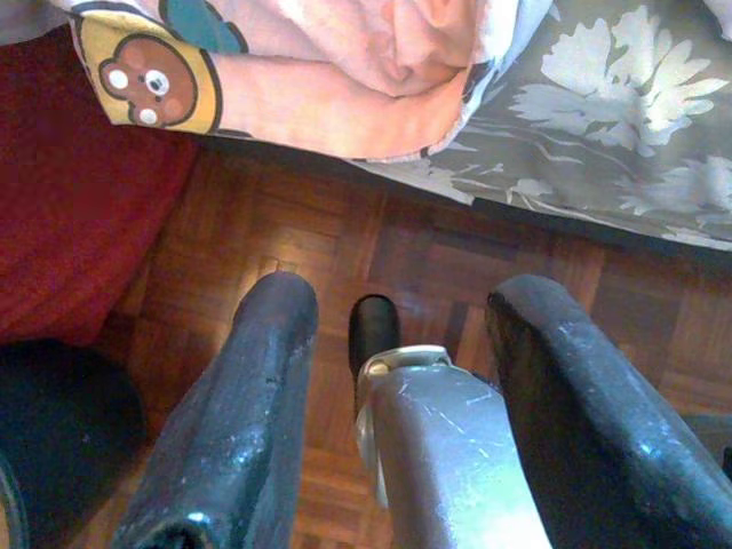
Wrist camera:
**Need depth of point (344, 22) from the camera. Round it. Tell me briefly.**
About 23 centimeters.

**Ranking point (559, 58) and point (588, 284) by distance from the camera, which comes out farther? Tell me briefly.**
Point (588, 284), I'd say.

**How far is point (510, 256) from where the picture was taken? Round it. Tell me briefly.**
Its depth is about 65 centimeters.

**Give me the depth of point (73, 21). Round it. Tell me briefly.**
Roughly 25 centimeters from the viewpoint.

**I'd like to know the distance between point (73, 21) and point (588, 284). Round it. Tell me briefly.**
Looks like 64 centimeters.

